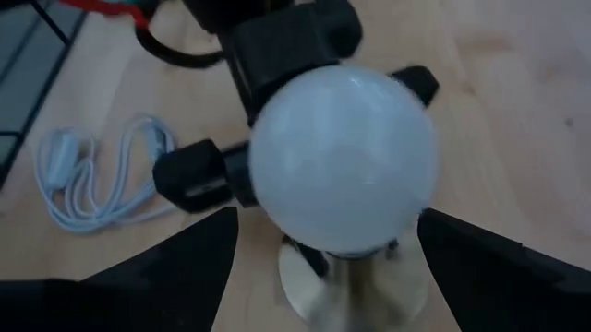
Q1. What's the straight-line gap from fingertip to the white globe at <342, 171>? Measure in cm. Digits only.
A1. 2.4

